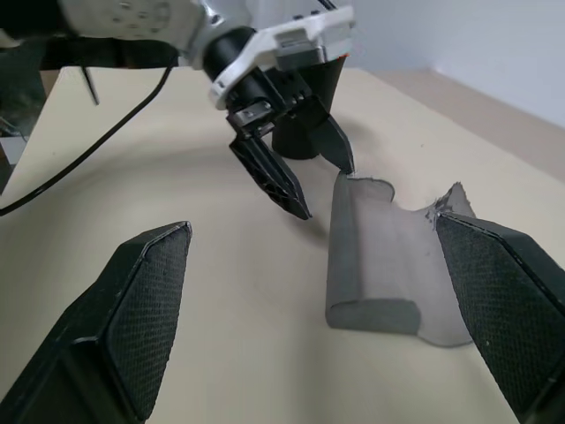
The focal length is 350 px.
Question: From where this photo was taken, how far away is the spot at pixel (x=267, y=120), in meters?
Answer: The z-distance from the camera to the spot at pixel (x=267, y=120) is 0.249 m.

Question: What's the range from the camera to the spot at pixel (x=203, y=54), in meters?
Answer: The scene depth at the spot at pixel (x=203, y=54) is 0.262 m.

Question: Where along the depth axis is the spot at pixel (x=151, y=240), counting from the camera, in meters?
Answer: From the viewpoint of this photo, the spot at pixel (x=151, y=240) is 0.077 m away.

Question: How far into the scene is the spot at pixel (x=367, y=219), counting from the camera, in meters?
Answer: The range from the camera to the spot at pixel (x=367, y=219) is 0.309 m.

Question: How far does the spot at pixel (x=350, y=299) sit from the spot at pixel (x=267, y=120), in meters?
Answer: From the spot at pixel (x=267, y=120) to the spot at pixel (x=350, y=299) it is 0.135 m.

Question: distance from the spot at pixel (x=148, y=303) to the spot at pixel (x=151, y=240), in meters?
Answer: Going straight from the spot at pixel (x=148, y=303) to the spot at pixel (x=151, y=240) covers 0.014 m.

